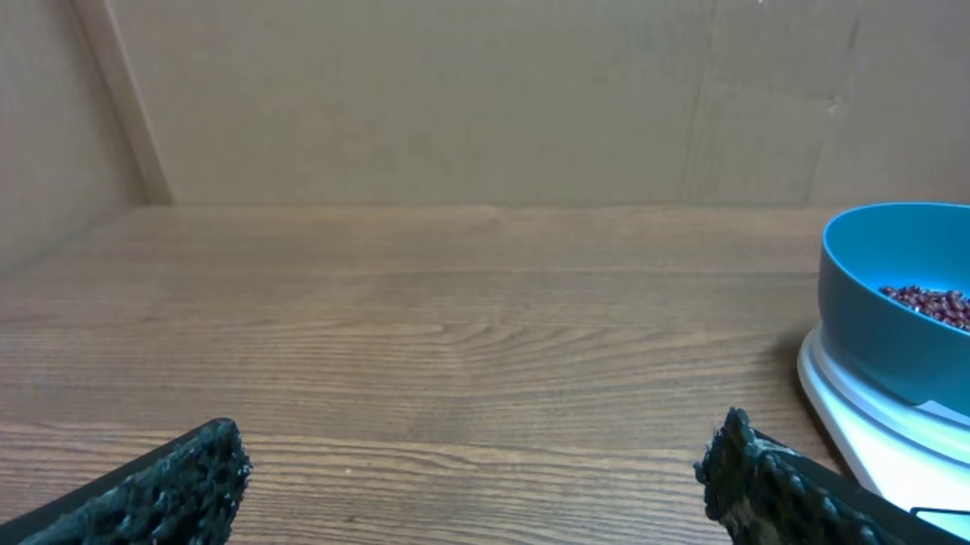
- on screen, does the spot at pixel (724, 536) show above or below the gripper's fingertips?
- In the frame, the spot at pixel (724, 536) is below the gripper's fingertips.
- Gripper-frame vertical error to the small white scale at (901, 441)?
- Move 12.1cm down.
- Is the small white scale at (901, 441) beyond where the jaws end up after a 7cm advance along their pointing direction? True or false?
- true
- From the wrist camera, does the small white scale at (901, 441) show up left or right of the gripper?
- I'm going with right.
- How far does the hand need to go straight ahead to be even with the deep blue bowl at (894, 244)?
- The deep blue bowl at (894, 244) is 24.0cm ahead.
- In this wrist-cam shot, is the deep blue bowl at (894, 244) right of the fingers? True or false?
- true
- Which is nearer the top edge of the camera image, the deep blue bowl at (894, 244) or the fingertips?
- The deep blue bowl at (894, 244) is nearer the top of the camera image than the fingertips.
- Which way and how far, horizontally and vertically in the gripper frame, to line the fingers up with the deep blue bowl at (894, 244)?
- The gripper should go 28.0cm right and 5.7cm down.
